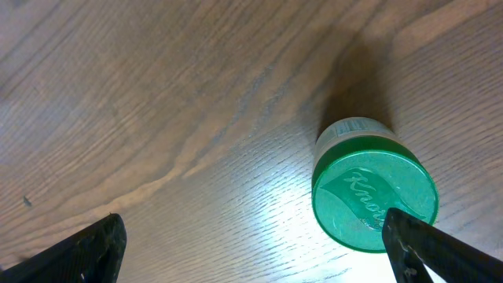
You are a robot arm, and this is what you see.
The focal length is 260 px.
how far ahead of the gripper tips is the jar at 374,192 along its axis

Something like 44 millimetres.

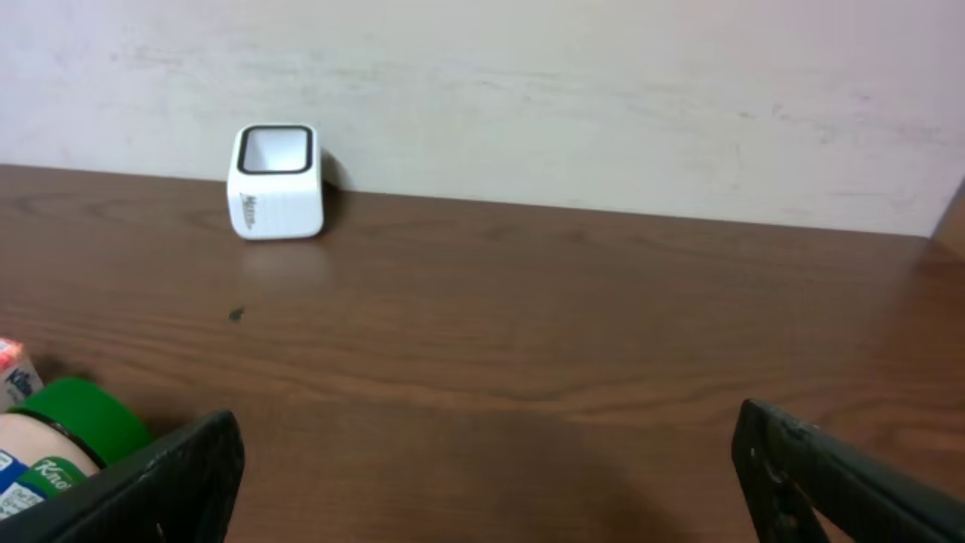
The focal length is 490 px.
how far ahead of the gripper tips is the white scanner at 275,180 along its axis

Something like 385 millimetres.

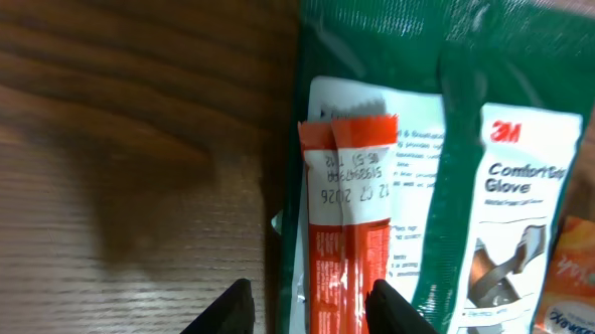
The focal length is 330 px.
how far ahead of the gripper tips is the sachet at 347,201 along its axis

Something like 19 millimetres.

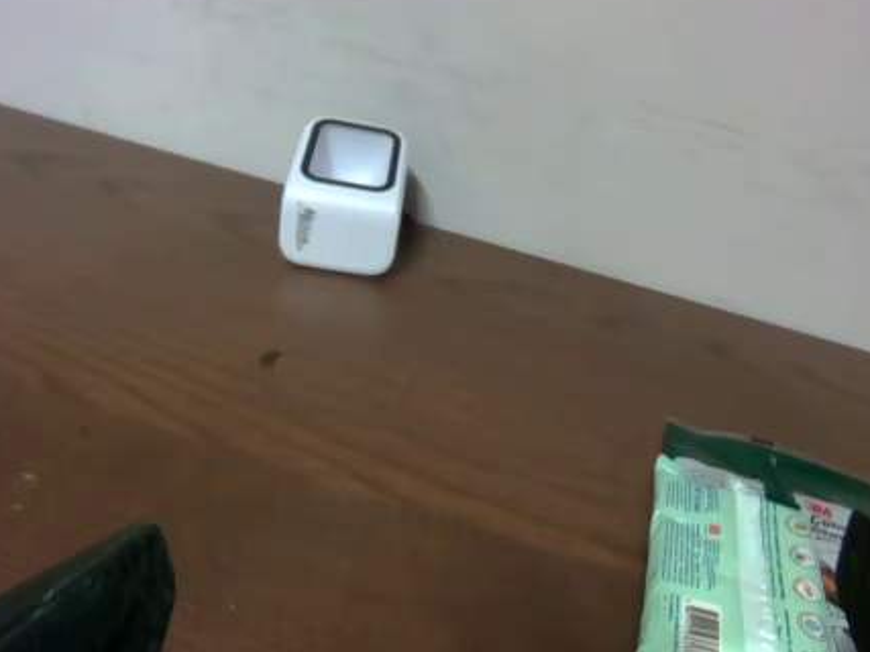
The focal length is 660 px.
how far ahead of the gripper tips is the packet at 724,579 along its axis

Something like 147 millimetres.

